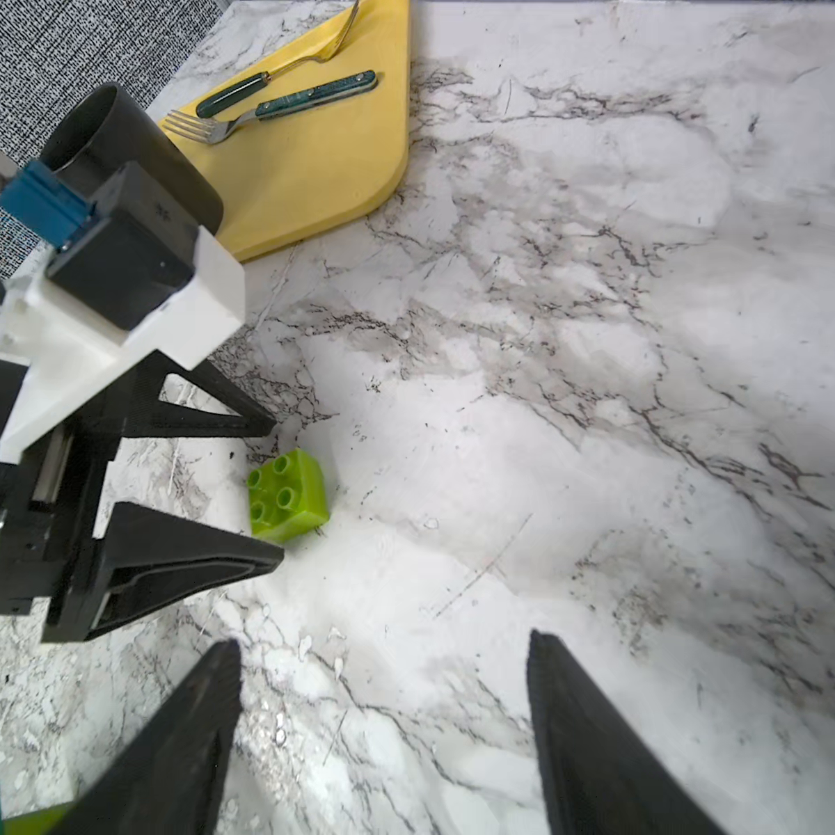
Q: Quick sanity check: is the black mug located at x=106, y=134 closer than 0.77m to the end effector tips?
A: Yes.
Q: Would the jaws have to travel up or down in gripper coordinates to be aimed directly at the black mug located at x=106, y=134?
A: For pointing at the black mug located at x=106, y=134, the required vertical shift in gripper coordinates is up.
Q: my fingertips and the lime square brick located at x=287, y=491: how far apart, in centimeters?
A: The fingertips are 13.3cm from the lime square brick located at x=287, y=491.
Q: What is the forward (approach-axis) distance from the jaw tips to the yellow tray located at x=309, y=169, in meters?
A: Looks like 0.315m.
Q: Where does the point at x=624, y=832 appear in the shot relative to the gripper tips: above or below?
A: The point at x=624, y=832 appears below the gripper tips in the shot.
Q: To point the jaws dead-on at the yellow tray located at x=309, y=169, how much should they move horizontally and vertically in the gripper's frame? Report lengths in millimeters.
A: The alignment correction needed for the yellow tray located at x=309, y=169 in gripper coordinates is 54mm to the left and 79mm up.
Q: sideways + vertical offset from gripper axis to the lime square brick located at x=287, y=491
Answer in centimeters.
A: To line the gripper up with the lime square brick located at x=287, y=491 in its own frame, it should move 4.5cm to the left and 4.4cm down.
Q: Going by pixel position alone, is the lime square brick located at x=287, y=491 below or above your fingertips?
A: In the photo, the lime square brick located at x=287, y=491 is above the fingertips.
